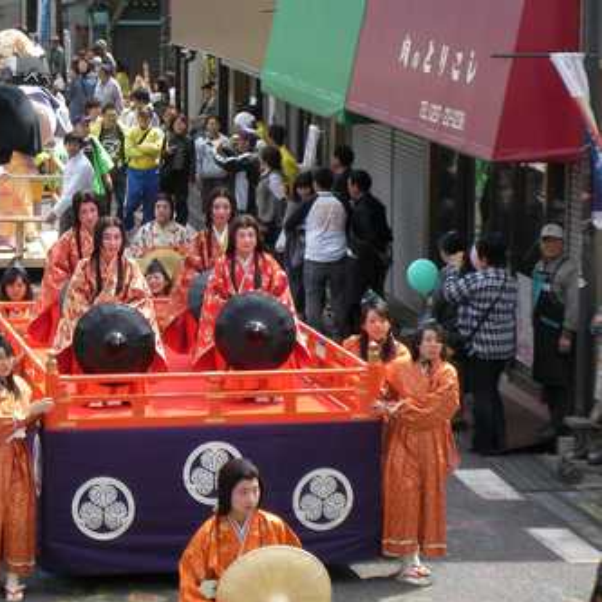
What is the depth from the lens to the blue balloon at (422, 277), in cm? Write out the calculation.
Edge pixels: (422, 257), (422, 295)
True span parallel to the image plane ≈ 28.4 cm
Apparent span = 295 − 257 = 38 px
Focal length ≈ 2090 px
Distance from the camera = focal length × true span ÷ apparent span = 2090 × 28.4 ÷ 38 = 1562.0 cm
